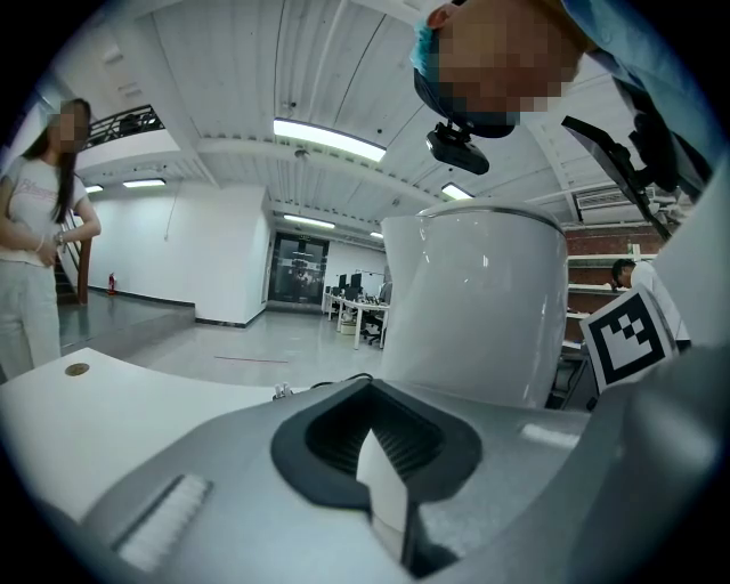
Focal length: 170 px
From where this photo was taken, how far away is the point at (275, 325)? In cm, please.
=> 340 cm.
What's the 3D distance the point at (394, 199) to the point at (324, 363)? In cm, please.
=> 319 cm.
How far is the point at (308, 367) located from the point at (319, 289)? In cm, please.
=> 308 cm.
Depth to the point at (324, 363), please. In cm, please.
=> 214 cm.
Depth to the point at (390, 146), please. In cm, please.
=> 183 cm.
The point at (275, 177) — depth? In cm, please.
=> 261 cm.
